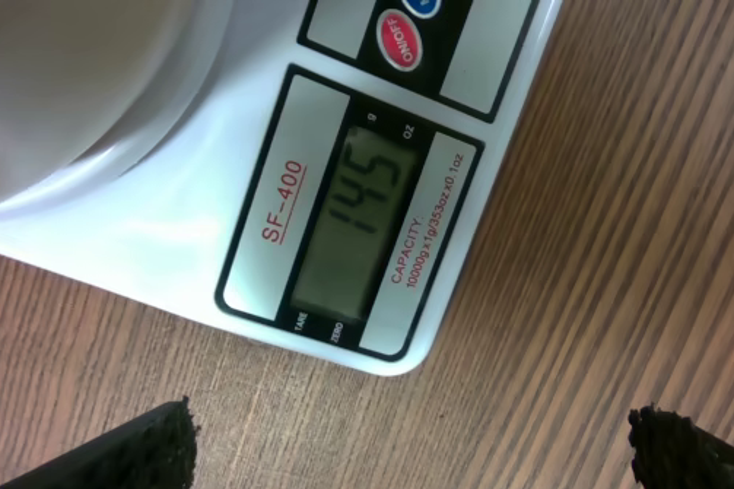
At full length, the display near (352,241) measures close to 0.051 m.
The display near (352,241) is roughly 0.021 m across.
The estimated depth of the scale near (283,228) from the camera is 0.127 m.
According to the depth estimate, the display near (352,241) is 0.131 m from the camera.
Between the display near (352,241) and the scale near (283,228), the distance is 0.019 m.
